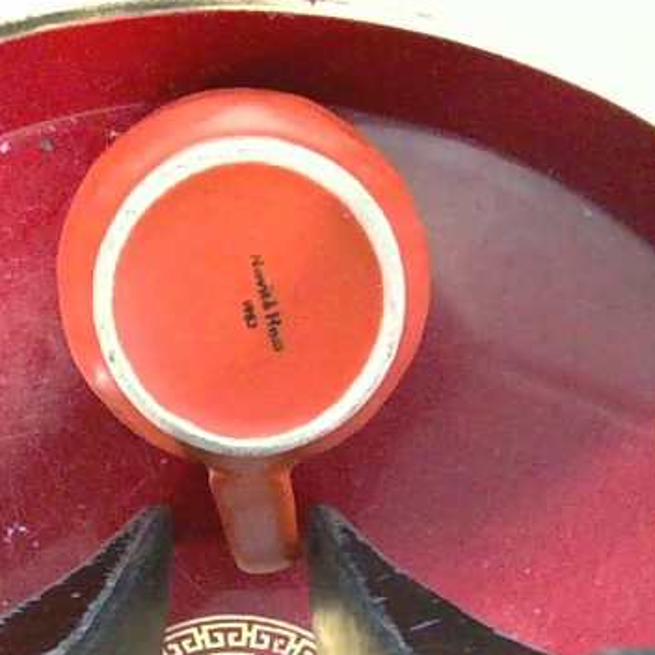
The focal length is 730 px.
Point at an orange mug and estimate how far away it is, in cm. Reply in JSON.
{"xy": [244, 255], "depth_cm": 8.9}
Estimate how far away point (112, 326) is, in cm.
8.8
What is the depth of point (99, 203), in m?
0.09
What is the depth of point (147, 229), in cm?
8.6
